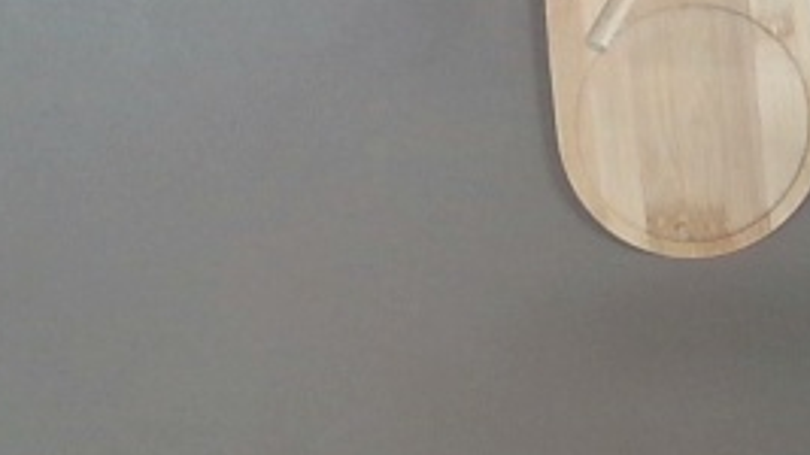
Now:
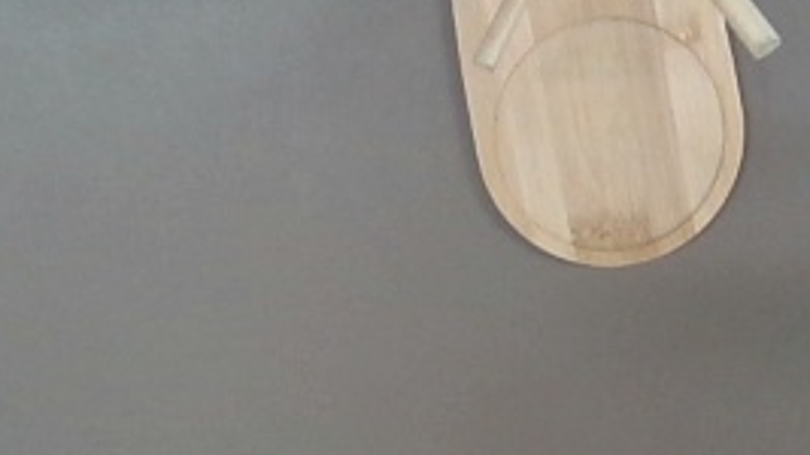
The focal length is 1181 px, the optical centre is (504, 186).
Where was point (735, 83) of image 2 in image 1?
out of view
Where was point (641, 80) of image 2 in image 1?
[729, 71]
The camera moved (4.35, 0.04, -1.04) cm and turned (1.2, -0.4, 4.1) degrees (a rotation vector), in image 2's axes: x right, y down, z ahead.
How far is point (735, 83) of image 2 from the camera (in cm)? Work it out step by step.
Match in image 1: out of view, so can't triangulate
Depth by eye ≈ 60.2 cm
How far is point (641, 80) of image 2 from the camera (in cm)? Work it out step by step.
Match in image 1: (729, 71)
Lens distortion: small
Without the rotation = (729, 71) rotated by (-1.2, 0.4, -4.1) degrees = (729, 80)
Parallax in x = 729 - 641 = 88 px
Pixels from centre = 729 - 504 = 225 px
Depth = (focal length × move right - pixels from centre × move ahead) / parallax = (1181 × 4.35 - 225 × (-1.04)) / 88 = (5137.35 - (-234)) / 88 = 5371.35 / 88 = 61.0 cm
